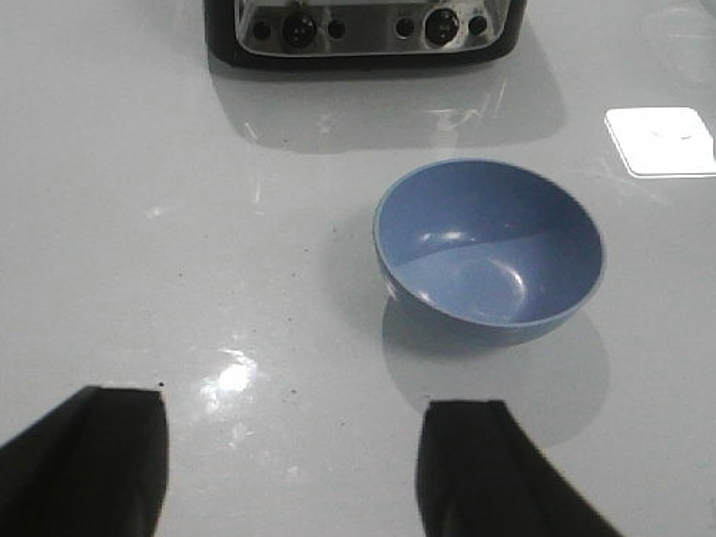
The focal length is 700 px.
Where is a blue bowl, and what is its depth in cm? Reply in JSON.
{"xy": [484, 247], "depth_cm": 47.5}
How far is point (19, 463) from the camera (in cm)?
8.8
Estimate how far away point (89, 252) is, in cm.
47.7
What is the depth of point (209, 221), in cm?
49.8
